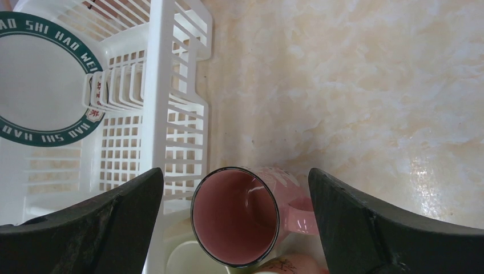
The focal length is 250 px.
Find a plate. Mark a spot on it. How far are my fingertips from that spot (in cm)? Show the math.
Where the fingertips would meet: at (235, 172), depth ≈ 14.9 cm
Plate: at (47, 60), depth ≈ 39.5 cm
Ahead = object depth − fingertip depth = 39.5 − 14.9 = 24.6 cm
Right of the fingertips ≈ -31.2 cm
Down from the fingertips ≈ -14.8 cm
Straight-line distance = √(ahead² + right² + down²) = √(24.6² + (-31.2)² + (-14.8)²) = 42.4 cm
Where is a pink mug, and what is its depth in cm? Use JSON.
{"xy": [253, 205], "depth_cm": 31.9}
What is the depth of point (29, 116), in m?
0.37
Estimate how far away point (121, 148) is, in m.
0.43
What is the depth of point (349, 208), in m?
0.09
